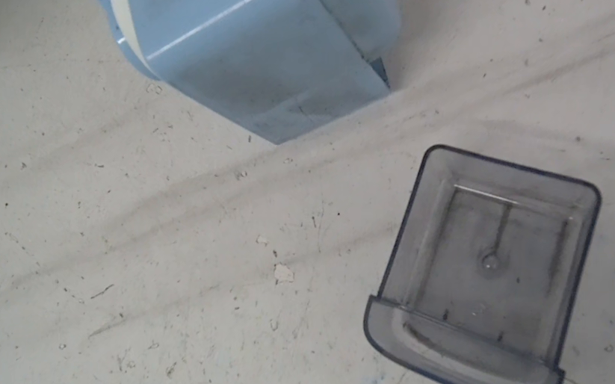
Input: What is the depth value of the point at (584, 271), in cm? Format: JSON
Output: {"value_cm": 15.1}
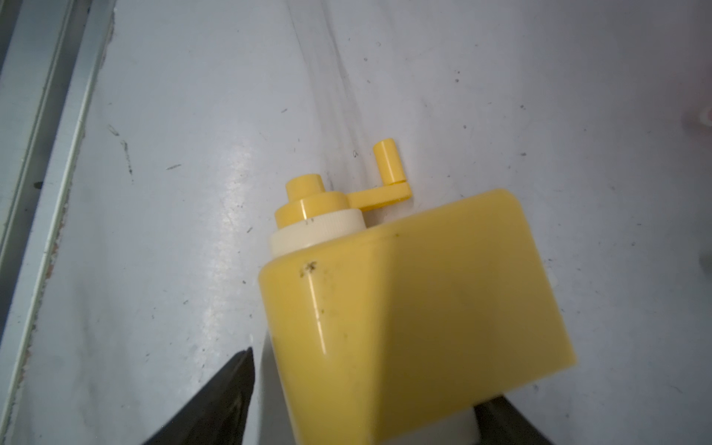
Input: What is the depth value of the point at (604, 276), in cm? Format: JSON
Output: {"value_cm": 12.2}
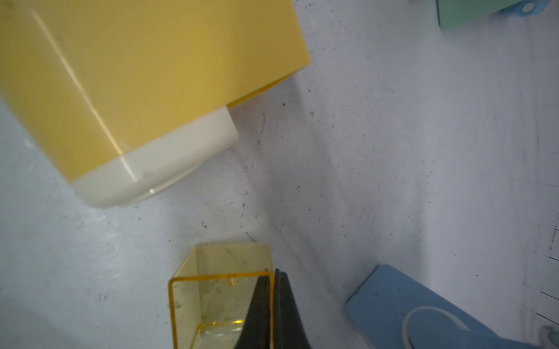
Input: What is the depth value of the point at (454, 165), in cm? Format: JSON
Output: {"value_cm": 19.0}
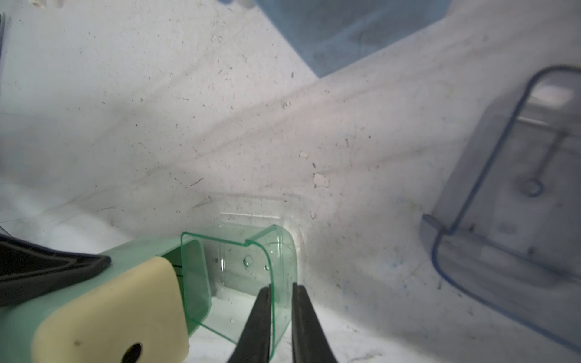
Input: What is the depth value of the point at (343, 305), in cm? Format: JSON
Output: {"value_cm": 11.0}
